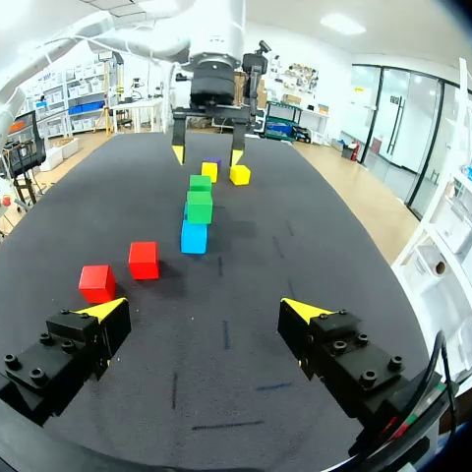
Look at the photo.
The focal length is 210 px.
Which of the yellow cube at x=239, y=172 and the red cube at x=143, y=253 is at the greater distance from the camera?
In terms of distance to the camera, between the yellow cube at x=239, y=172 and the red cube at x=143, y=253 the larger belongs to the yellow cube.
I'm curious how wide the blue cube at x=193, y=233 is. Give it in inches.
For the blue cube at x=193, y=233, the width is 1.2in.
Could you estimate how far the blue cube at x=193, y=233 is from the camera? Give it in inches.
From the viewpoint of this photo, the blue cube at x=193, y=233 is 9.7in away.
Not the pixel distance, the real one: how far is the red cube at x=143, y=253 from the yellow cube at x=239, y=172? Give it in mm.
A string stretched from the red cube at x=143, y=253 to the yellow cube at x=239, y=172 would measure 261mm.
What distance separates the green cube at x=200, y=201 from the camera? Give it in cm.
Measured from the camera, the green cube at x=200, y=201 is 24.6cm away.
